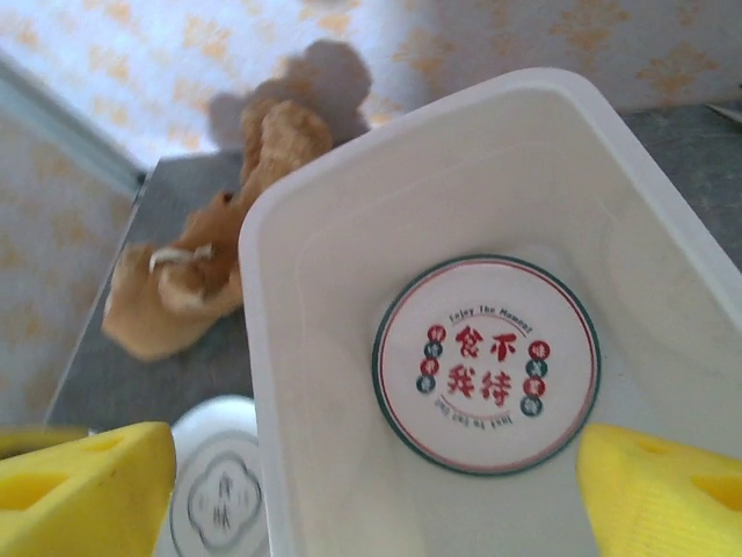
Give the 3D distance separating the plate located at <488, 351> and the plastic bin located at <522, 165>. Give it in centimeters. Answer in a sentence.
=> In the real scene, the plate located at <488, 351> and the plastic bin located at <522, 165> are separated by 15.1 cm, point to point.
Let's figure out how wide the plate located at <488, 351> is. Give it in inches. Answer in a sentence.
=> The estimated width of the plate located at <488, 351> is 7.0 in.
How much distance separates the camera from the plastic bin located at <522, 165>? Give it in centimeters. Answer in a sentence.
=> The plastic bin located at <522, 165> appears at a camera distance of 32.2 cm.
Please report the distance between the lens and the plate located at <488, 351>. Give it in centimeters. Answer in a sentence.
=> The plate located at <488, 351> is at a depth of 37.5 cm.
